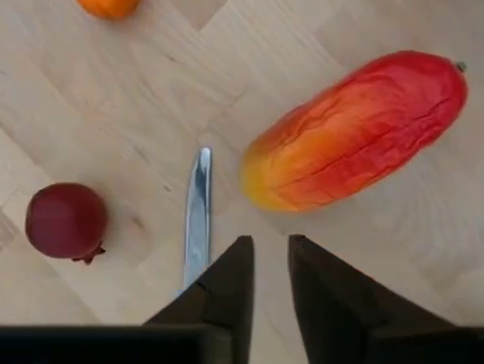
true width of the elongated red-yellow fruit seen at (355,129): 1.9 inches
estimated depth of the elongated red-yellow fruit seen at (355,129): 6.5 inches
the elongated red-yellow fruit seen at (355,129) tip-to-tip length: 4.5 inches
